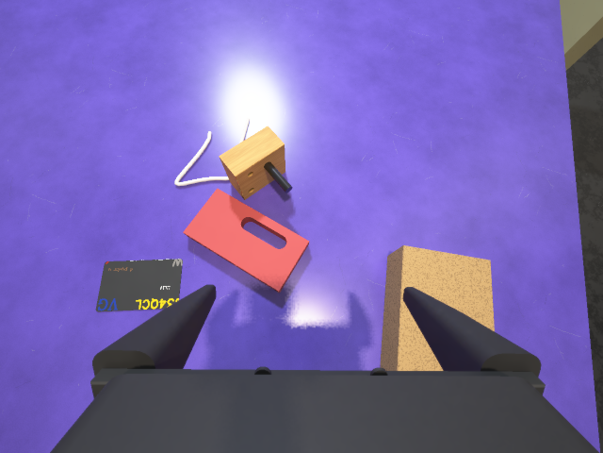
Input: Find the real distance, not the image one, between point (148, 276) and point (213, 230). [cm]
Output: 8.7 cm
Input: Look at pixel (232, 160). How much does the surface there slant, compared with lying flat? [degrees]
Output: 1°
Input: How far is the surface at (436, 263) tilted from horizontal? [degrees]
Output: 0°
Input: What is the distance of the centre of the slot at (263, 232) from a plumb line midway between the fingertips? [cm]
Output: 9.0 cm
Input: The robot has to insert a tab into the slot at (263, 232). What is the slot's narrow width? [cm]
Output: 1.6 cm
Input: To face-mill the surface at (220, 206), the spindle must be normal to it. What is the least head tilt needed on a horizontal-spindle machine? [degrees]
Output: 90°
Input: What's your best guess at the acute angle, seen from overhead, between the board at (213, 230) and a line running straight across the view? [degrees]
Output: 31°
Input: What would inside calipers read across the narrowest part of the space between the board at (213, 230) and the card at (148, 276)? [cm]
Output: 2.5 cm
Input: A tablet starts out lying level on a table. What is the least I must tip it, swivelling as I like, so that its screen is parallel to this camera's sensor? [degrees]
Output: 19°
